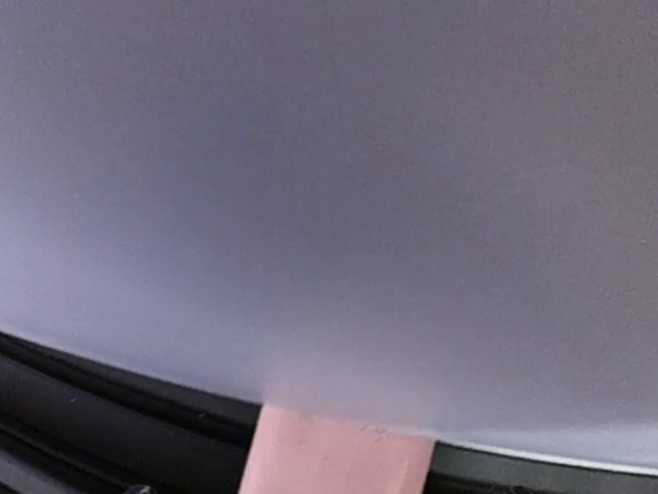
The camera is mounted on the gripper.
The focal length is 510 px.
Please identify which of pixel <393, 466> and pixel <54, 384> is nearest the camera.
pixel <393, 466>
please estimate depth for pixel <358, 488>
0.103 m
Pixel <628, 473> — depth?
0.123 m
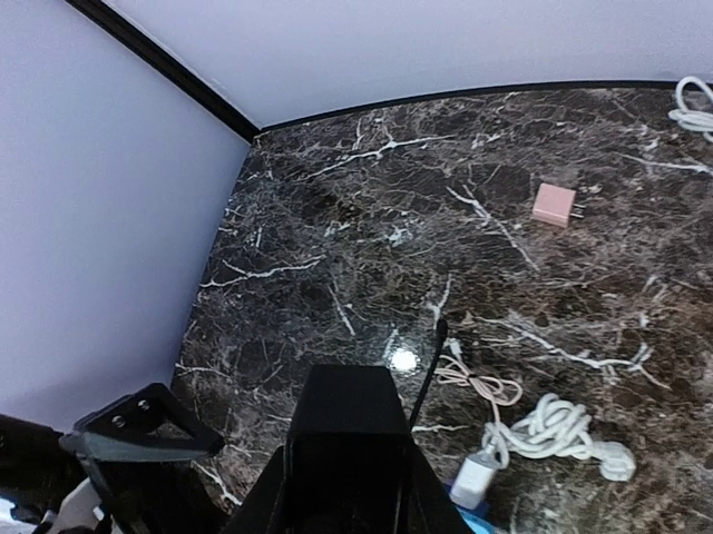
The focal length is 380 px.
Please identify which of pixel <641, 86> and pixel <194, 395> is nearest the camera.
pixel <641, 86>
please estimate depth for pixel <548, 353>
0.354 m
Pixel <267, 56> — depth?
0.594 m
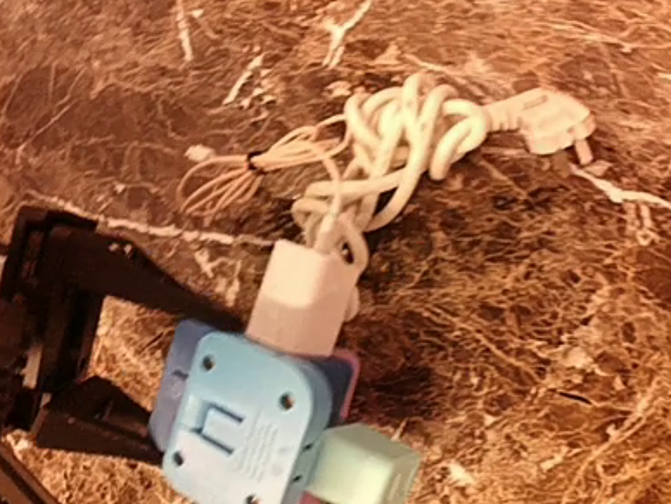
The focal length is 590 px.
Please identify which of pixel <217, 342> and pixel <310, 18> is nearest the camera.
pixel <217, 342>
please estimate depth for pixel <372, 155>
0.282 m
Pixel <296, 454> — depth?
0.191 m
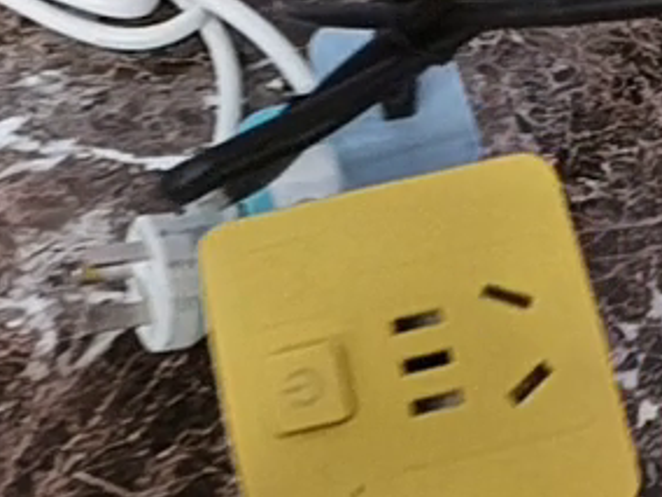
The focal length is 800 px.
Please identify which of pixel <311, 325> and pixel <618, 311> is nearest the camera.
pixel <311, 325>
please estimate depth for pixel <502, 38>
0.240 m
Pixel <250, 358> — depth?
0.121 m
